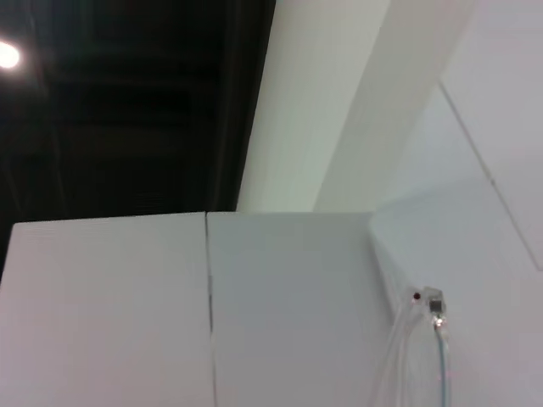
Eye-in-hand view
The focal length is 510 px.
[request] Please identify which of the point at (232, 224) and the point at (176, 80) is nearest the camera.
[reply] point at (232, 224)
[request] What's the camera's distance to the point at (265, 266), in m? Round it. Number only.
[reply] 0.98
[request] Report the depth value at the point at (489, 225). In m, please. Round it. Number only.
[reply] 0.67
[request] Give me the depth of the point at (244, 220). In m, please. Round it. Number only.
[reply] 1.04
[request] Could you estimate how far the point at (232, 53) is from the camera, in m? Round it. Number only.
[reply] 2.41
